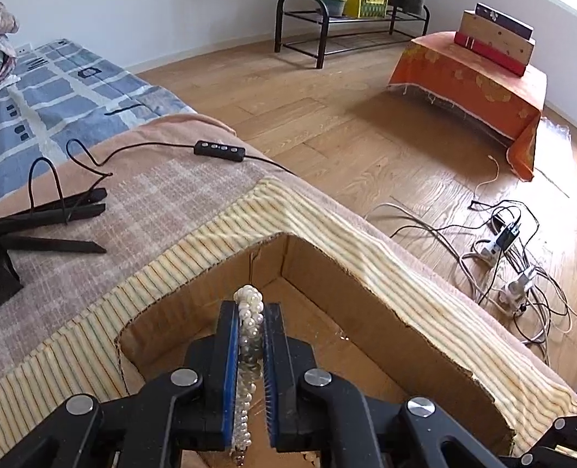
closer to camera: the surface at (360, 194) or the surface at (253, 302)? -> the surface at (253, 302)
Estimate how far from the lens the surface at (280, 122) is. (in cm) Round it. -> 115 cm
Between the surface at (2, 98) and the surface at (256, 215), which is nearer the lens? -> the surface at (256, 215)
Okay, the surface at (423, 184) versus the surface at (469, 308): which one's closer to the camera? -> the surface at (469, 308)
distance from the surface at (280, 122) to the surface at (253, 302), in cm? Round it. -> 112 cm
